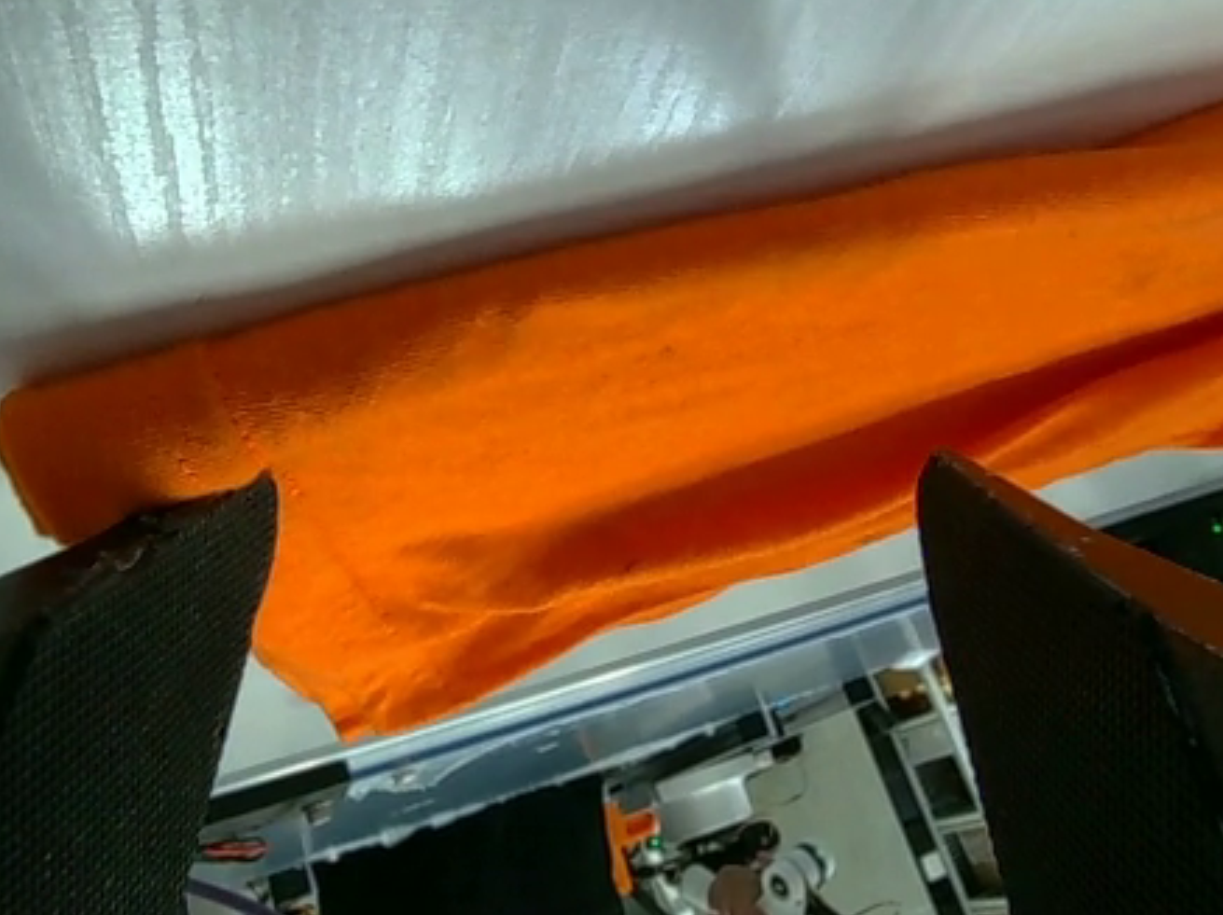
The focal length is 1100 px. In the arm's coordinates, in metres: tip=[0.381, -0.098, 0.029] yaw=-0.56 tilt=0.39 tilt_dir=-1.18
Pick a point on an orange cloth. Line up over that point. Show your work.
Orange cloth: at (541, 451)
Going straight down, the gripper lands at: (566, 406)
Error right in the picture ≈ -0.005 m
Error up in the picture ≈ -0.017 m
Picture right, in the arm's axes = (cos(yaw), sin(yaw)) = (cos(-0.56), sin(-0.56)) = (0.847, -0.531)
Picture up, in the arm's axes = (-sin(yaw), cos(yaw)) = (0.531, 0.847)
Move = error right * picture right + error up * picture up = -0.005 * (0.847, -0.531) + (-0.017) * (0.531, 0.847) = (-0.013, -0.012) m
New position = tip + move = (0.381, -0.098) + (-0.013, -0.012) = (0.368, -0.110) m
Distance to move = sqrt((-0.013)^2 + (-0.012)^2) = 0.018 m
Lined up already (within 0.02 m)? 0.018 < 0.02, so yes
